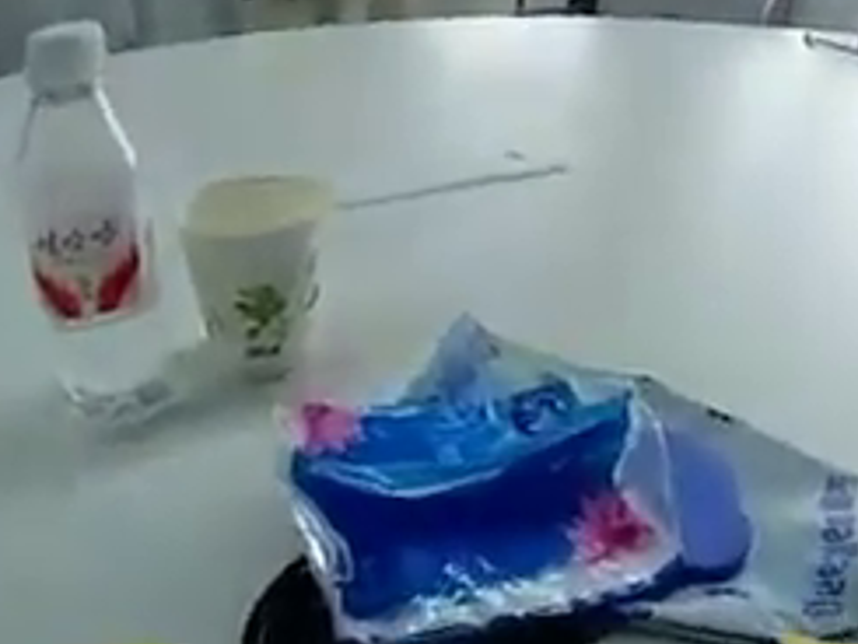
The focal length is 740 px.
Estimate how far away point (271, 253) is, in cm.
31.1
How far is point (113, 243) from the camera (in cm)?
26.2
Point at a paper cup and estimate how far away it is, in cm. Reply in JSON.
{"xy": [236, 246], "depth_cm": 30.2}
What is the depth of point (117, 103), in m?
0.694
